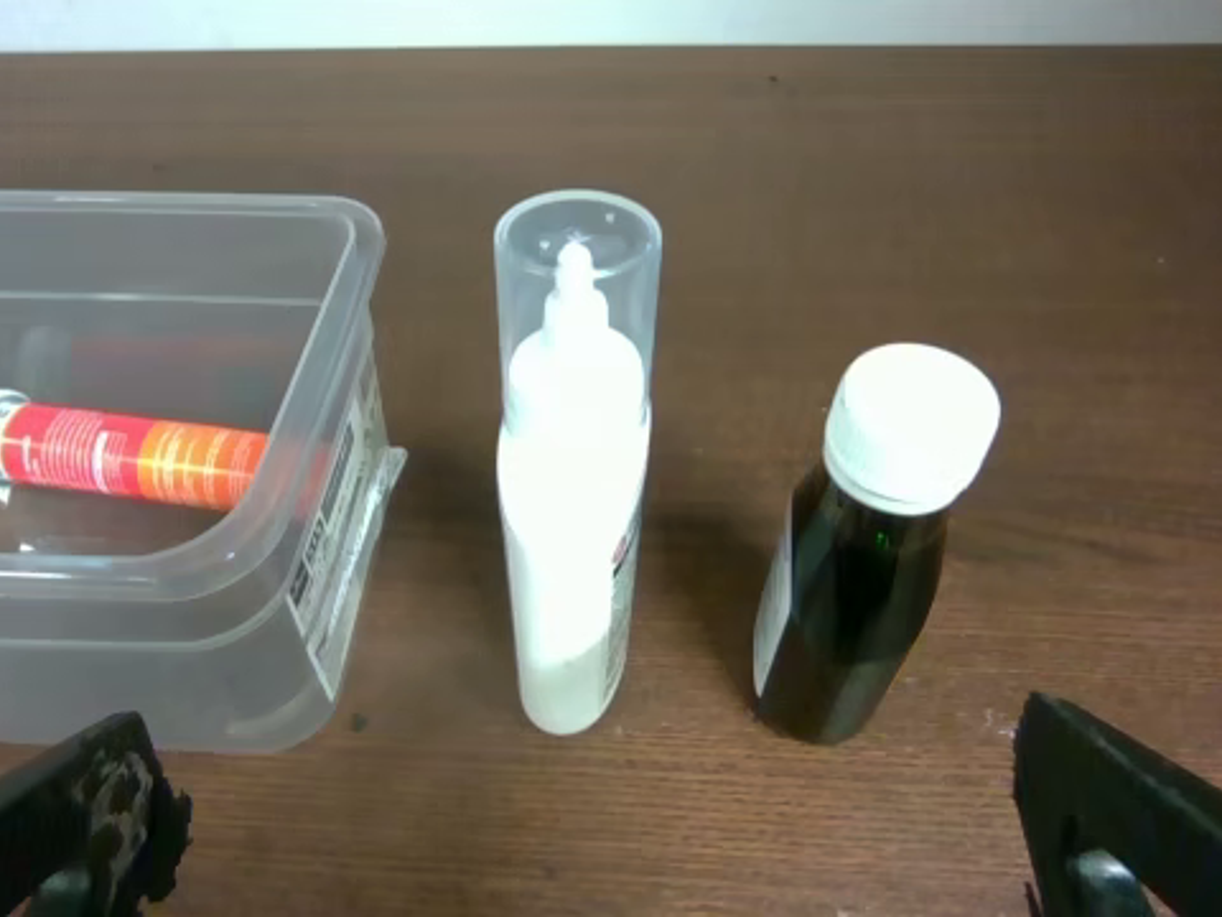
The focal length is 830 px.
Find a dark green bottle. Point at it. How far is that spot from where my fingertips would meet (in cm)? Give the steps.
Where the fingertips would meet: at (551, 759), depth ≈ 9.5 cm
Dark green bottle: at (912, 419), depth ≈ 15.4 cm
Ahead = object depth − fingertip depth = 15.4 − 9.5 = 5.9 cm
Right of the fingertips ≈ 6.8 cm
Down from the fingertips ≈ -4.2 cm
Distance = √(ahead² + right² + down²) = √(5.9² + 6.8² + (-4.2)²) = 9.9 cm
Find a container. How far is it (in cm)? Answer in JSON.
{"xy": [36, 612], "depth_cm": 16.5}
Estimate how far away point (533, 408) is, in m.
0.151
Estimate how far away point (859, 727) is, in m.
0.221
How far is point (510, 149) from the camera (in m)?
0.464
